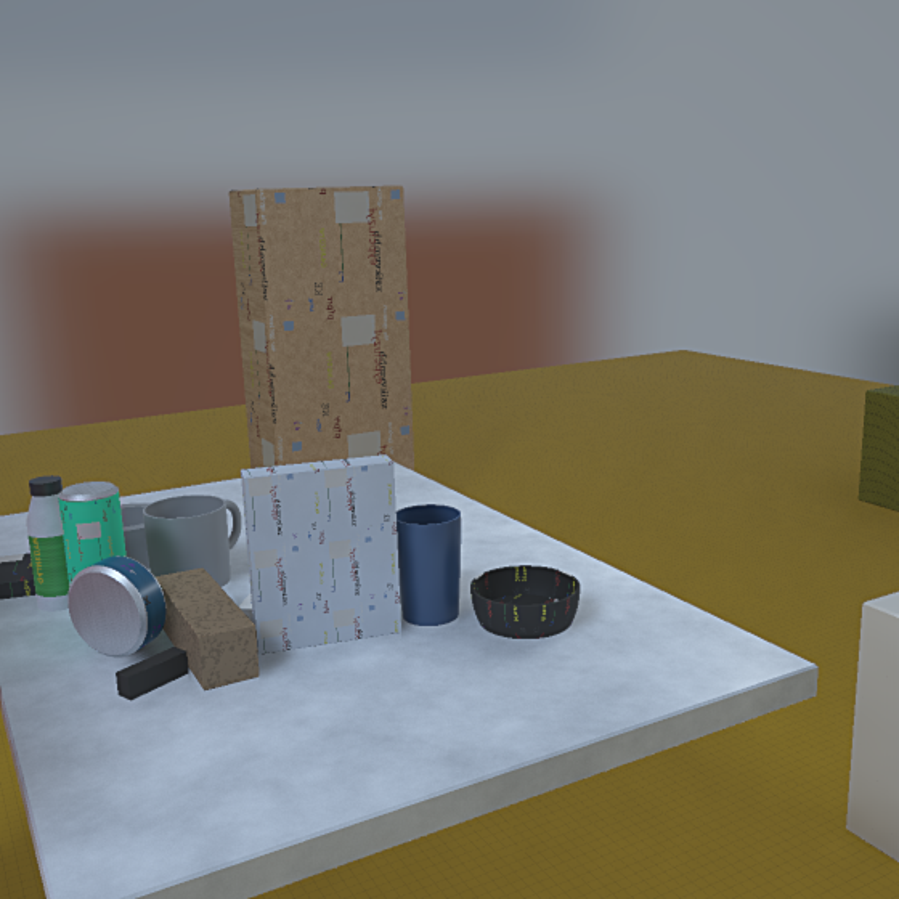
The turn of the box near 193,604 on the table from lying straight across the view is 61°.
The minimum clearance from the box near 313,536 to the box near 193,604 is 1.3 cm.
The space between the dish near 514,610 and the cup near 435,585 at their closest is 1.1 cm.
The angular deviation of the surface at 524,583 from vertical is 11°.
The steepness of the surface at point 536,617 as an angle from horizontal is 83°.
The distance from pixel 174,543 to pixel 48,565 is 12.0 cm.
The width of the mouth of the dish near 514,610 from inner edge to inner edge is 9.6 cm.
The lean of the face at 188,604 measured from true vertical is 89°.
